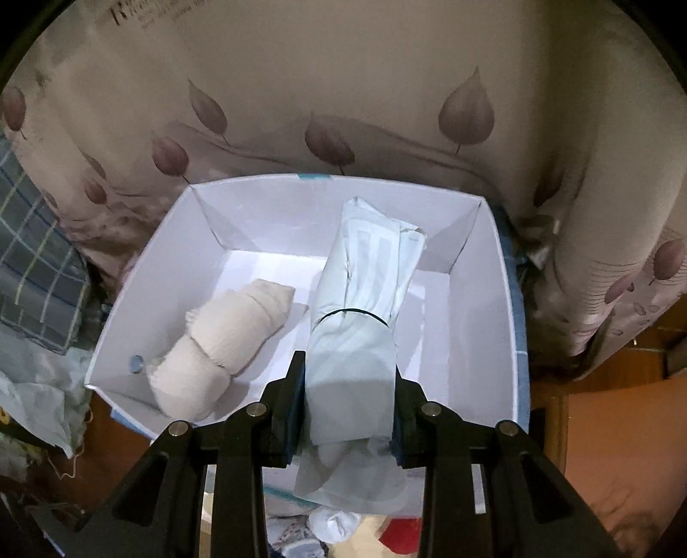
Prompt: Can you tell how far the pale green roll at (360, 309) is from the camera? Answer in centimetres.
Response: Estimated at 10.8 centimetres.

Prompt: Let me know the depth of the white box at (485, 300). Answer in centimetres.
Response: It's roughly 17.9 centimetres from the lens.

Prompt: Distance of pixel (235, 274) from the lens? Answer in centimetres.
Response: Pixel (235, 274) sits about 30.4 centimetres away.

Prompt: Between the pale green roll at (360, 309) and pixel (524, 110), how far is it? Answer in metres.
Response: ~0.233 metres

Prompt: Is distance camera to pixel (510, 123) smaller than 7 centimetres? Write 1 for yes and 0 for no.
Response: 0

